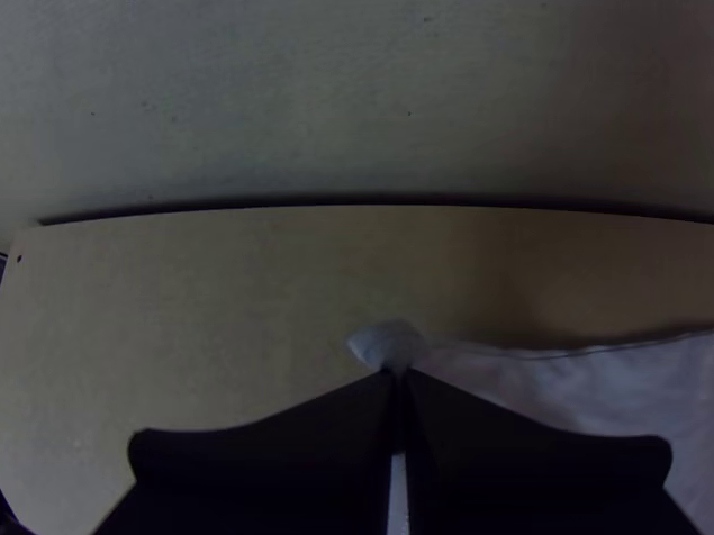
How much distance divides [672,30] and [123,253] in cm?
32.3

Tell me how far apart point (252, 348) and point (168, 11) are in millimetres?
164

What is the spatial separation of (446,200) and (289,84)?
0.12 metres

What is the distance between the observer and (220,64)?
0.492 ft

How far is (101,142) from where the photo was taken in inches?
7.47

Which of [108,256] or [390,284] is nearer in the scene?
[390,284]

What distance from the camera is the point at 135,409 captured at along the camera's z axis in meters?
0.18

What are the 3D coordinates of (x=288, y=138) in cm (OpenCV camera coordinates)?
(-3.7, -6.7, 19.4)

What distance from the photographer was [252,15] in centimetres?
12.7

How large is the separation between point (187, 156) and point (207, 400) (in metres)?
0.14

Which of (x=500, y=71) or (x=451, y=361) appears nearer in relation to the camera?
(x=500, y=71)

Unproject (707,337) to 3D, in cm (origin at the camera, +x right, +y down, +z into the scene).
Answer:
(21.7, 4.4, 16.6)

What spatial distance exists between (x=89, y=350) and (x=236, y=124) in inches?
6.43

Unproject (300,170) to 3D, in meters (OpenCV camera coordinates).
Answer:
(-0.033, -0.056, 0.218)

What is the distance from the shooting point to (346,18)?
13.0cm

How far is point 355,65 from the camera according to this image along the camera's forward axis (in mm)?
151

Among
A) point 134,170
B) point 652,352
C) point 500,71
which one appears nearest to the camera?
point 500,71

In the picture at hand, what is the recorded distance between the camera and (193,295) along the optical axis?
0.672ft

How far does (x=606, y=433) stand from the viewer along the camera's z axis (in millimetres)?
155

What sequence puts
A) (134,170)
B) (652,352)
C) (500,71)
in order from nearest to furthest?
(500,71)
(652,352)
(134,170)

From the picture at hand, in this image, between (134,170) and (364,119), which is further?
(134,170)

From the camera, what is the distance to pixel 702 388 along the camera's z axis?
0.507ft

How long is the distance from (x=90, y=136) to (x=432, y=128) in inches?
7.84
